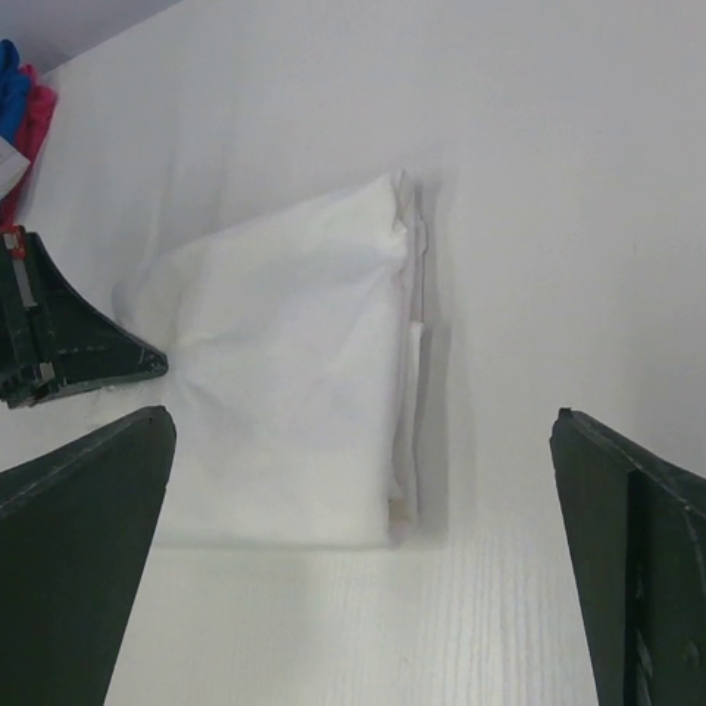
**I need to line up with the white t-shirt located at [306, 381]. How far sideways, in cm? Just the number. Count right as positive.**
-3.5

